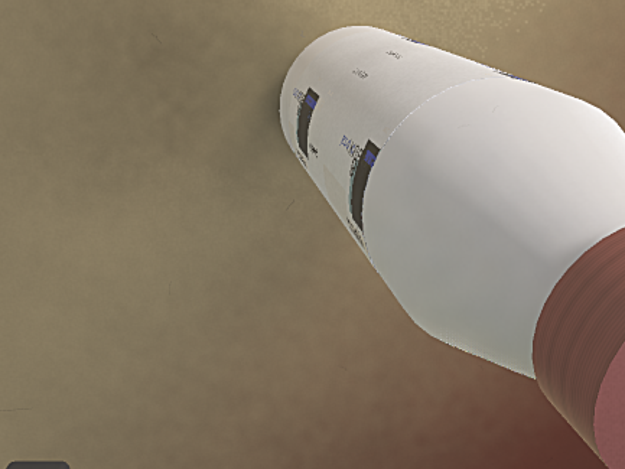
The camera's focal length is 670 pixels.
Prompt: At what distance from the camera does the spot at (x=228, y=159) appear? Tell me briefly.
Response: Roughly 202 millimetres from the viewpoint.

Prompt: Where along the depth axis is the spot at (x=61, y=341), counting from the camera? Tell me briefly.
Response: Its depth is about 213 millimetres.

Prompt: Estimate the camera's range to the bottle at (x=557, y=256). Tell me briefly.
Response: It's 84 millimetres away.

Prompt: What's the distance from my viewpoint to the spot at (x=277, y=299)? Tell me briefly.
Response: Looks like 224 millimetres.

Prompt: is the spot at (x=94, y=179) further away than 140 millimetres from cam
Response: Yep

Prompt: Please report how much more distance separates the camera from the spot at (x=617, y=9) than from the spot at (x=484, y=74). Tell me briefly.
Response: Roughly 91 millimetres.

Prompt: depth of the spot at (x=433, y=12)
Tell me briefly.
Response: It's 199 millimetres away.

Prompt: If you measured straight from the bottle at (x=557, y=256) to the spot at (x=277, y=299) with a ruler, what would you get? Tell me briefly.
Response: They're about 148 millimetres apart.

